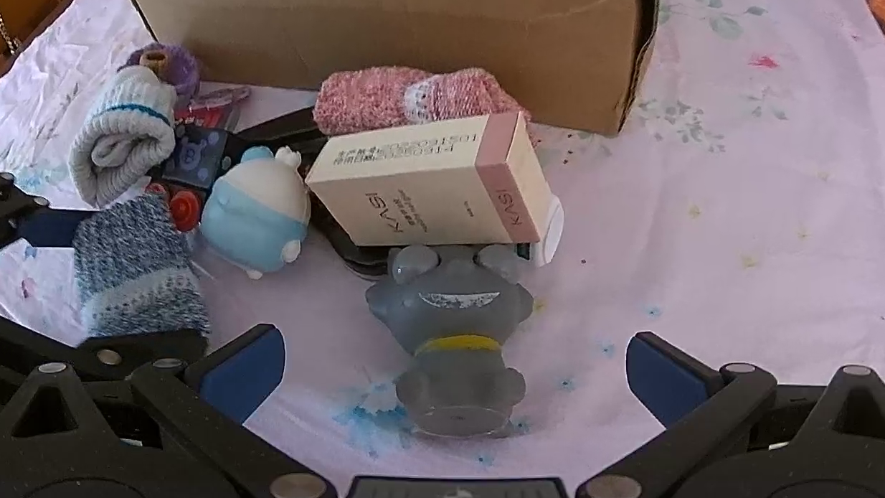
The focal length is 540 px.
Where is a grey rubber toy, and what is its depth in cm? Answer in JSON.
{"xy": [449, 305], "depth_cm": 16.8}
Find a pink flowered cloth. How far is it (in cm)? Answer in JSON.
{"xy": [760, 211], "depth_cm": 21.6}
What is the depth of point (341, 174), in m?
0.182
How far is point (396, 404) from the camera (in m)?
0.189
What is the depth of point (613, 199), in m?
0.229
